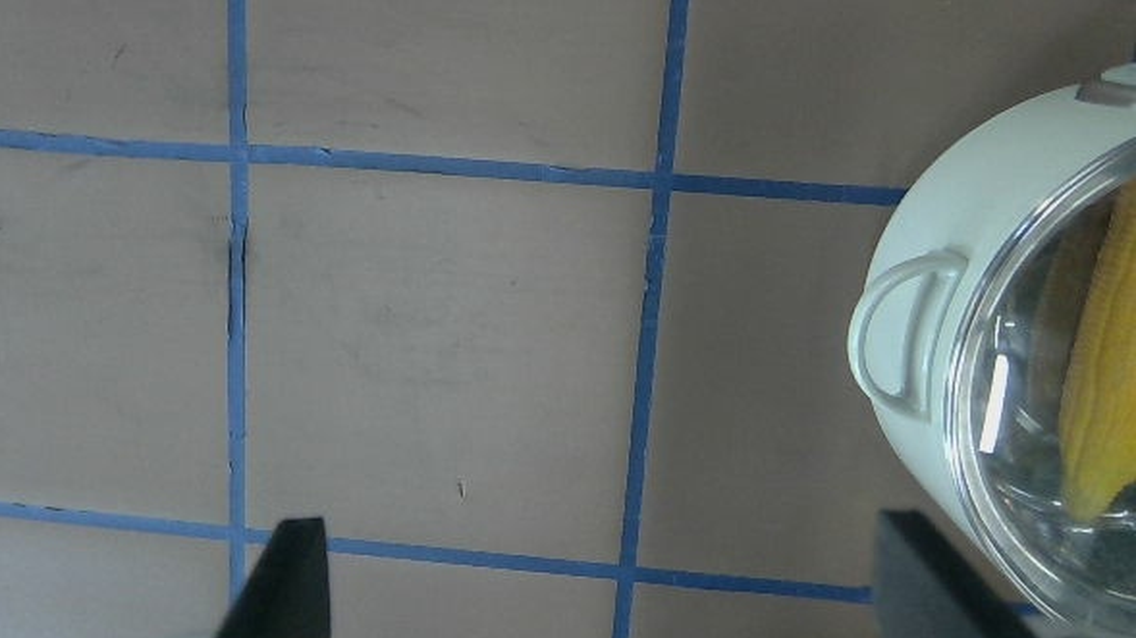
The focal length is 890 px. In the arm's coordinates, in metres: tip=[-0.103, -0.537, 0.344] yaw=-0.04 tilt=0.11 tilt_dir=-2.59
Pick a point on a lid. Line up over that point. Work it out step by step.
Lid: at (1040, 413)
Going straight down, the gripper lands at: (600, 217)
Gap right in the picture ≈ 0.218 m
Gap up in the picture ≈ -0.086 m
Picture right, in the arm's axes = (cos(yaw), sin(yaw)) = (cos(-0.04), sin(-0.04)) = (0.999, -0.040)
Picture up, in the arm's axes = (-sin(yaw), cos(yaw)) = (0.040, 0.999)
Move = gap right · picture right + gap up · picture up = 0.218 · (0.999, -0.040) + (-0.086) · (0.040, 0.999) = (0.214, -0.095) m
New position = tip + move = (-0.103, -0.537) + (0.214, -0.095) = (0.111, -0.632) m
Distance to move = √(0.214² + (-0.095)²) = 0.234 m
Already lined up (within 0.02 m)? 0.234 ≥ 0.02, so no
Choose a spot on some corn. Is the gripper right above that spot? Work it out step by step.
Corn: at (1100, 386)
Going straight down, the gripper lands at: (600, 217)
Gap right in the picture ≈ 0.236 m
Gap up in the picture ≈ -0.067 m
Picture right, in the arm's axes = (cos(yaw), sin(yaw)) = (cos(-0.04), sin(-0.04)) = (0.999, -0.040)
Picture up, in the arm's axes = (-sin(yaw), cos(yaw)) = (0.040, 0.999)
Move = gap right · picture right + gap up · picture up = 0.236 · (0.999, -0.040) + (-0.067) · (0.040, 0.999) = (0.233, -0.076) m
New position = tip + move = (-0.103, -0.537) + (0.233, -0.076) = (0.130, -0.613) m
Distance to move = √(0.233² + (-0.076)²) = 0.245 m
Lined up (within 0.02 m)? 0.245 ≥ 0.02, so no
